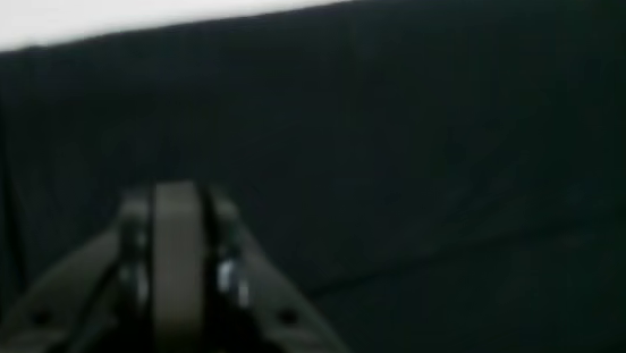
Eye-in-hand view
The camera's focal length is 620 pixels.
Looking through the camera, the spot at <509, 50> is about 23.8 centimeters away.
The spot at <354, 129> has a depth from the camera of 22.0 centimeters.
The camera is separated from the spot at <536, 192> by 23.4 centimeters.
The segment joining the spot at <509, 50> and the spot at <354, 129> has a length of 6.2 centimeters.
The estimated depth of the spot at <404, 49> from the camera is 23.0 centimeters.
